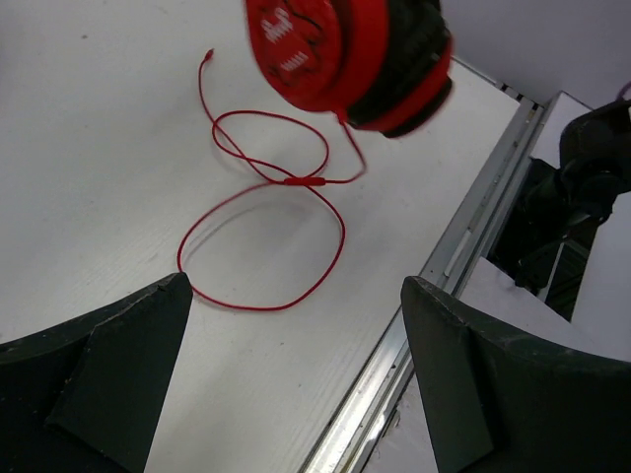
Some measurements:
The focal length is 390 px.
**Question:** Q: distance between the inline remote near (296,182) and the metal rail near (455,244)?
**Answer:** About 19.6 centimetres

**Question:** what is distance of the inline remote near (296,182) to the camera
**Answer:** About 42.5 centimetres

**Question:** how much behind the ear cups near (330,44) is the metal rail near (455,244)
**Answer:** About 24.8 centimetres

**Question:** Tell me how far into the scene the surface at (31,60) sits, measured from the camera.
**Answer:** About 42.5 centimetres

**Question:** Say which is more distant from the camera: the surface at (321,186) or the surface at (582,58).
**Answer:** The surface at (582,58)

